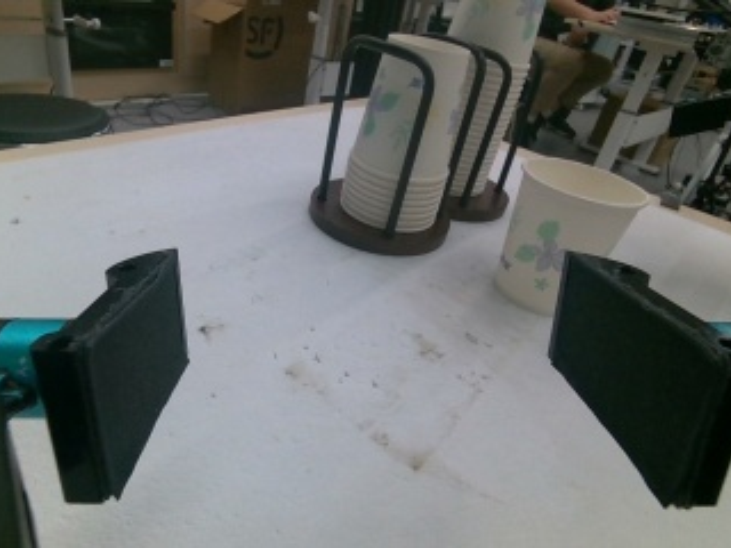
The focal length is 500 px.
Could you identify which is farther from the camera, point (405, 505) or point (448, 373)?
point (448, 373)

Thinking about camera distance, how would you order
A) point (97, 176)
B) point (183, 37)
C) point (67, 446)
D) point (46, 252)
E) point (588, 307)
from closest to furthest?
point (67, 446) < point (588, 307) < point (46, 252) < point (97, 176) < point (183, 37)

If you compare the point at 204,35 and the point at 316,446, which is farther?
the point at 204,35

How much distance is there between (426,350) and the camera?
0.267 m

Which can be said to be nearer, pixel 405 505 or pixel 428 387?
pixel 405 505

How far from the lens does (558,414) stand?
24.7cm

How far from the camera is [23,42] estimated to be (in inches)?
64.79

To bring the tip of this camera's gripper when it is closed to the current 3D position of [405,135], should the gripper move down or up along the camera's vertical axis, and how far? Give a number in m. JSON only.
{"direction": "up", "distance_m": 0.095}

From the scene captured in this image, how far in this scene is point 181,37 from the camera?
2.654 m

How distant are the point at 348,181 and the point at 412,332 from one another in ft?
0.426

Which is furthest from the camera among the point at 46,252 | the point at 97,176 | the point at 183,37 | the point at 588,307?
the point at 183,37

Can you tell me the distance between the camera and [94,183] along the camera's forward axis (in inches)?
13.79

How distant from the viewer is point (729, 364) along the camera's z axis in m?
0.068

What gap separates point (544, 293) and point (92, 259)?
27.2 centimetres

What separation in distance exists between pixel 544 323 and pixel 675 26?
6.790 feet

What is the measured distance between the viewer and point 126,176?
0.369 m

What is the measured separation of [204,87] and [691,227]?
112.84 inches

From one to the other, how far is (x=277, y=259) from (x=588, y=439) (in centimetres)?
19.6

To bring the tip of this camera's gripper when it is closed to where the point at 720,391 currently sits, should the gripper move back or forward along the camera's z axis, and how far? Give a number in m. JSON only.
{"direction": "back", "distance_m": 0.046}

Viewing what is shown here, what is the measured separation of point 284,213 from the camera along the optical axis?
1.206 feet

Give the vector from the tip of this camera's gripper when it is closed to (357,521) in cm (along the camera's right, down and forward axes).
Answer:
(-0.3, 8.1, 6.2)

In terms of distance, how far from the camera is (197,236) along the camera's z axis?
316 mm

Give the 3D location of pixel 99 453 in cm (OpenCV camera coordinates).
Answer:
(-3.8, 2.6, 6.8)

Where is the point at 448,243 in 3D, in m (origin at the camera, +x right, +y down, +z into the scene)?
(0.062, -0.023, 0.380)

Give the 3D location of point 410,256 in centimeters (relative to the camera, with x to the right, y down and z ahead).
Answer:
(3.0, -1.2, 34.9)

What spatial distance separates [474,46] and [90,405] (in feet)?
1.129

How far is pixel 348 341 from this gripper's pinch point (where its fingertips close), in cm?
14.9
